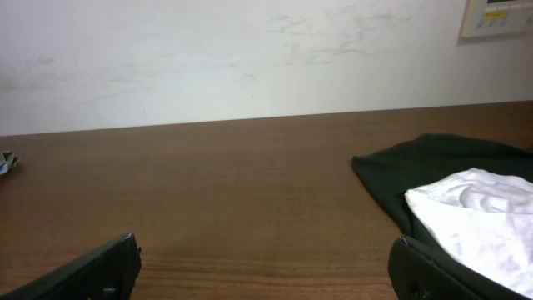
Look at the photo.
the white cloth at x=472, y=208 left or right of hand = Right
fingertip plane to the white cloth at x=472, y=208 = 7.0 inches
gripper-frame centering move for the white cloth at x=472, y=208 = Right: 9.3 inches, down: 4.6 inches
